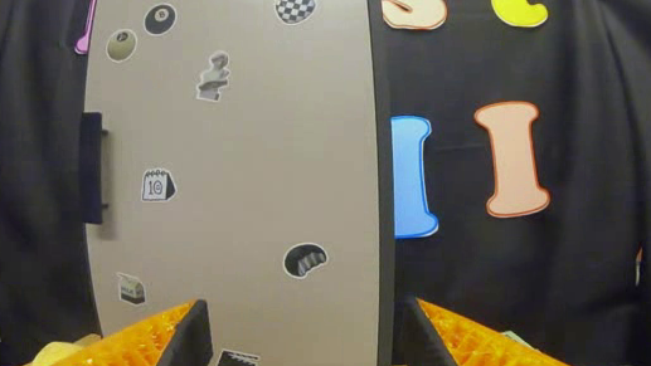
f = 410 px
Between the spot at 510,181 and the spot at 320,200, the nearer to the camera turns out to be the spot at 320,200.
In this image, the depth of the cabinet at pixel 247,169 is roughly 32 cm.
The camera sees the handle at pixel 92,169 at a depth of 33 cm.
